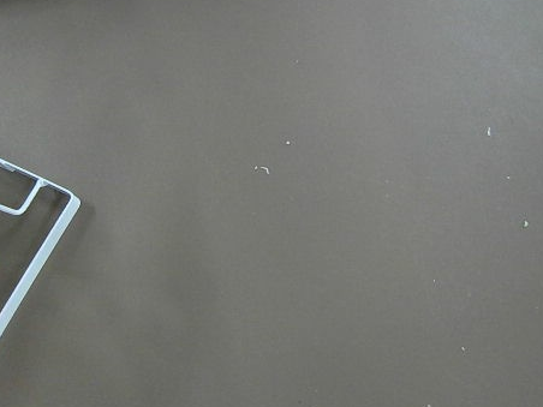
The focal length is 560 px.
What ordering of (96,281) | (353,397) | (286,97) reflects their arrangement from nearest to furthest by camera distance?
(353,397) < (96,281) < (286,97)

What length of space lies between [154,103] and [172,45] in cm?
5.0

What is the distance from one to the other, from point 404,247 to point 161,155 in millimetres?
179

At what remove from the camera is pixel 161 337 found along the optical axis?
1.179 feet

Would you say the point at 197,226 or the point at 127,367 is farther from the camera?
the point at 197,226

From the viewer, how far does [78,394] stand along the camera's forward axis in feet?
1.151

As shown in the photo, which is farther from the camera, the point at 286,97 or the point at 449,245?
the point at 286,97

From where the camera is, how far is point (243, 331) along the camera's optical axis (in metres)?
0.359

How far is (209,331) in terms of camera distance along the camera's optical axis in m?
0.359

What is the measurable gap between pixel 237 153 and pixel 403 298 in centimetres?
15.0

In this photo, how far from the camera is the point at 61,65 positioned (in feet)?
1.367

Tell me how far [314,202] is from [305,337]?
0.090 meters

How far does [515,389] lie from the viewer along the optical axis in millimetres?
346

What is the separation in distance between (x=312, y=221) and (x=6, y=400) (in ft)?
0.714

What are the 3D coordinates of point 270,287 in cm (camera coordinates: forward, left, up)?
(36.6, 0.0, -5.4)

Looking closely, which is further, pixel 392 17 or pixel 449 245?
pixel 392 17

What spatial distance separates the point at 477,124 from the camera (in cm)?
39.7

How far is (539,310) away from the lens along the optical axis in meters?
0.359

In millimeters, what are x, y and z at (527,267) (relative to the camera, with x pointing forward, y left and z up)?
(367, -171, -43)

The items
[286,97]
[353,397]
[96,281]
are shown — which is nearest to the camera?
[353,397]

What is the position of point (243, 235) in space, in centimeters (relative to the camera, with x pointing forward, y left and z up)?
(37.7, 1.9, -2.2)

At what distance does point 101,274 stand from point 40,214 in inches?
2.39

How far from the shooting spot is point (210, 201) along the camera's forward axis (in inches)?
15.12
